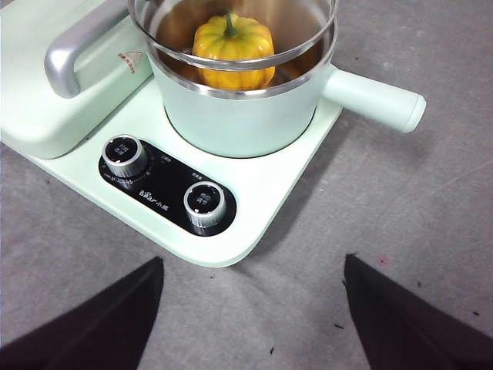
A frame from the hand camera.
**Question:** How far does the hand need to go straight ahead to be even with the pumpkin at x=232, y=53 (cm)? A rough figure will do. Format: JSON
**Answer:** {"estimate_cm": 23}

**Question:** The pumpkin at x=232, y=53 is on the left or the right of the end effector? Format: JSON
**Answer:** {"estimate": "left"}

